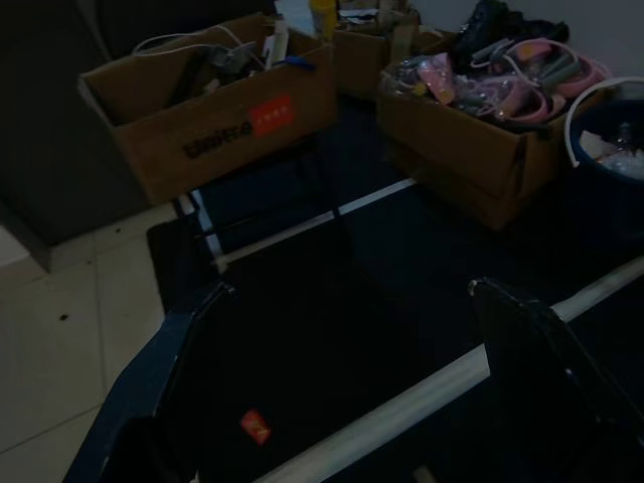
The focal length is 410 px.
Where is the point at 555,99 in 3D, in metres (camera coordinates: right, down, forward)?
(0.558, -0.342, 1.003)

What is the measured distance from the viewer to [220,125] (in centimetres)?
80.7

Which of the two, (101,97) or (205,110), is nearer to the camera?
(205,110)

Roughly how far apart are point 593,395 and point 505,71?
1.200 metres

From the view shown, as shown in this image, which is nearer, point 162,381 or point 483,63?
point 162,381

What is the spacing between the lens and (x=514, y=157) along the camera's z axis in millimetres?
984

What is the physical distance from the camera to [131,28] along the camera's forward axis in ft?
3.211

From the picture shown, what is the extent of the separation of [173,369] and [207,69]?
100.0cm

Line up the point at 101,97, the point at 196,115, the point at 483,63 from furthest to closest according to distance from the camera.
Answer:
the point at 483,63 → the point at 101,97 → the point at 196,115

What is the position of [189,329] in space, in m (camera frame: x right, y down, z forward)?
(-0.027, 0.017, 0.080)

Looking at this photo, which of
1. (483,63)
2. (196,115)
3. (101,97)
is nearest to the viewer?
(196,115)

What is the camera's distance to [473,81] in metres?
1.115

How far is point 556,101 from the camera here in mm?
1003

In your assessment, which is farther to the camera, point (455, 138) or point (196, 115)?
point (455, 138)

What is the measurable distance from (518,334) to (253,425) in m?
0.921

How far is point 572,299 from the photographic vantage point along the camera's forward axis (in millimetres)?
992

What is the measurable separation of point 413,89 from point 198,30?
56.7 cm

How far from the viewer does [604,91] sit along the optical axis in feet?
3.273

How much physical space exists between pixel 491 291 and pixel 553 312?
1.8cm

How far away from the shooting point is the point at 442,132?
1112 mm

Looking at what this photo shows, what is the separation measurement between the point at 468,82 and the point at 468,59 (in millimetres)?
125

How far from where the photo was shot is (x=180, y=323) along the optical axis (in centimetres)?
8.4

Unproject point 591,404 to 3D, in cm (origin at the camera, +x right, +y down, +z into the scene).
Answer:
(4.3, 2.7, 6.7)
